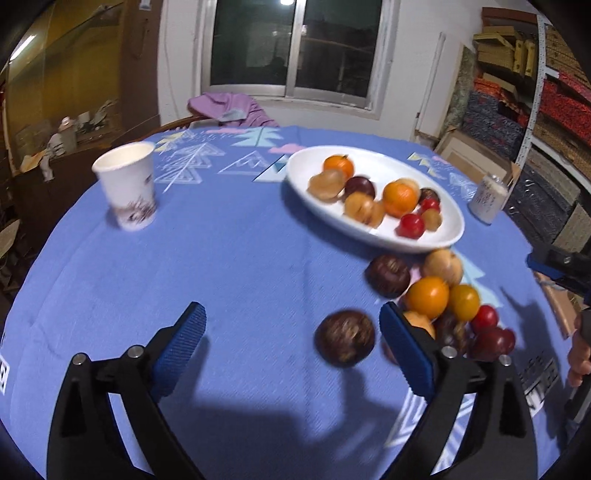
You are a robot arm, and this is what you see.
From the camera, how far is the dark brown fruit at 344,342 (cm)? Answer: 13.4 centimetres.
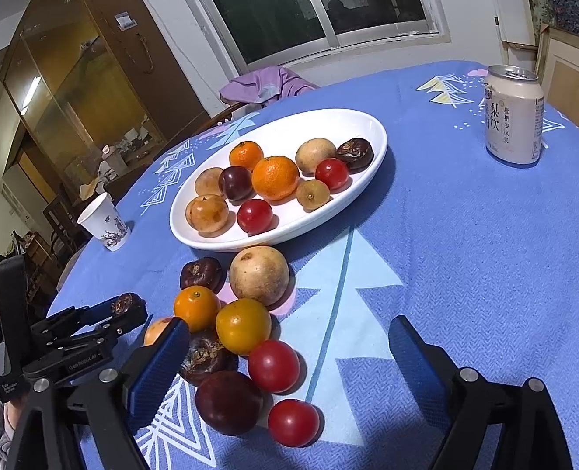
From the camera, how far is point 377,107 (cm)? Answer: 36.9 centimetres.
